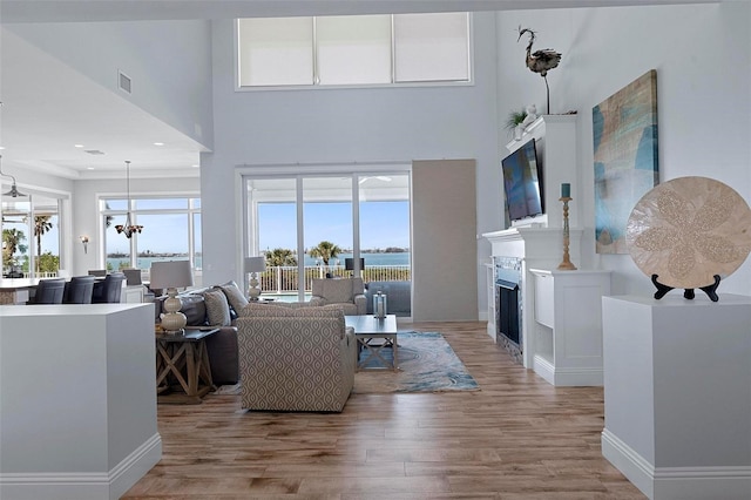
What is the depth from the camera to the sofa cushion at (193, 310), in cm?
491.4
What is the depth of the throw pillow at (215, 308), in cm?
503.9
